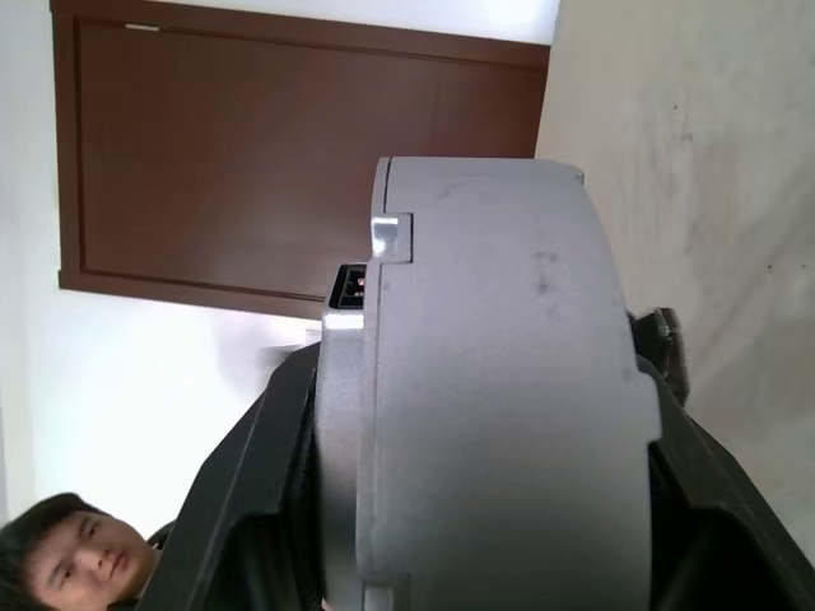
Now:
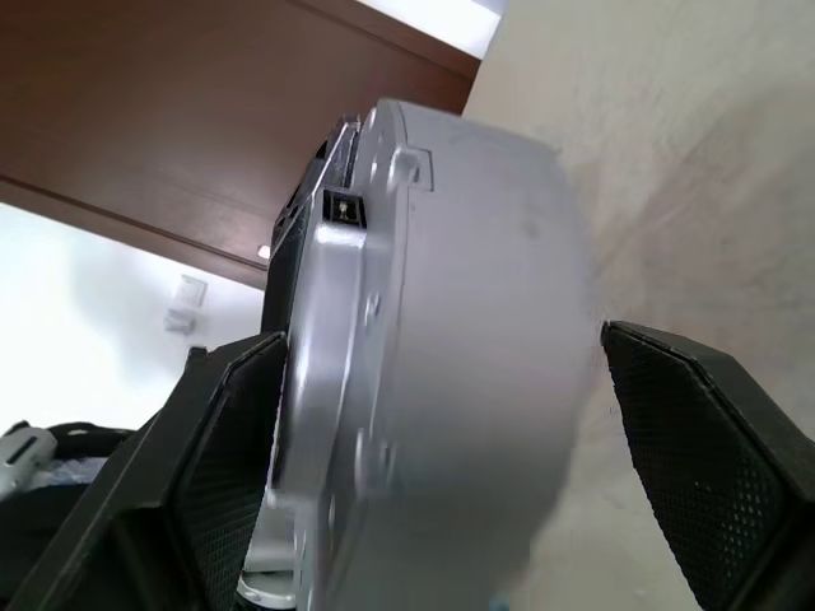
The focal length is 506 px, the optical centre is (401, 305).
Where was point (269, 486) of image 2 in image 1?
on the gripper
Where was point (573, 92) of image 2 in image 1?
[669, 52]
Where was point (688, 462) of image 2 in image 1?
on the gripper
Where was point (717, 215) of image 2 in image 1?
out of view
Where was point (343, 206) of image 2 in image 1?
on the gripper
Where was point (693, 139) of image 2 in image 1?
out of view
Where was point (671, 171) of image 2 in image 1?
out of view
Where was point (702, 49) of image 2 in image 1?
out of view
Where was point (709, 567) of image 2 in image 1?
on the gripper
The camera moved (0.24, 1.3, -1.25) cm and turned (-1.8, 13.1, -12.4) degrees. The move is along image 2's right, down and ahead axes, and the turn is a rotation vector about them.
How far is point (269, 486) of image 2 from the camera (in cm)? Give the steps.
Same point in image 1: it moves with the camera, so can't triangulate
Estimated depth ~ 10.0 cm
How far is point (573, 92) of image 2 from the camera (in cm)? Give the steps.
Same point in image 1: (669, 52)
Lens distortion: small
Corrected for the turn = (669, 52) rotated by (1.8, -13.1, 12.4) degrees = (582, 104)
Shift in y = 104 - 92 = 12 px
Pixels from centre = 104 - 305 = -201 px
Depth = (focal length * move down - pixels from centre * move ahead) / shift = (506 * 1.3 - (-201) * (-1.25)) / 12 = (657.8 - 251.25) / 12 = 406.55 / 12 = 33.9 cm
